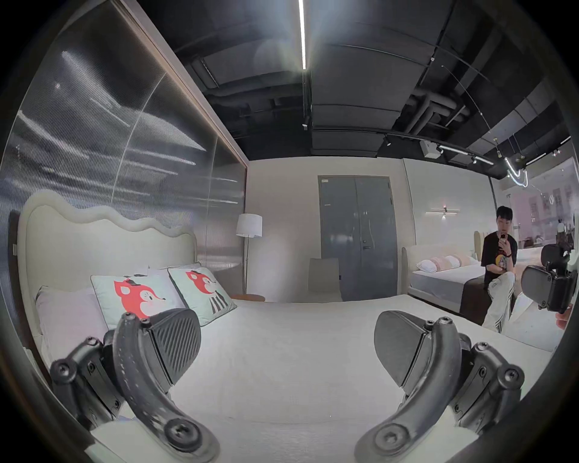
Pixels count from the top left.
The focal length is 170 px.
Q1. Which is closer to where the photo was taken from, the point at <399, 262> or the point at <221, 205>?
A1. The point at <221, 205> is nearer.

Q2. Find the depth of the point at <398, 216>.
A2. The point at <398, 216> sits about 2.82 m away.

Q3. depth of the point at <380, 127>
A3. Close to 2.12 m.

Q4. Length of the straight line joining the point at <221, 205> and the point at <408, 124>?
A4. About 3.93 m apart.

Q5. Find the distance between the point at <374, 159> and the camera.
A5. Roughly 2.99 m from the viewpoint.

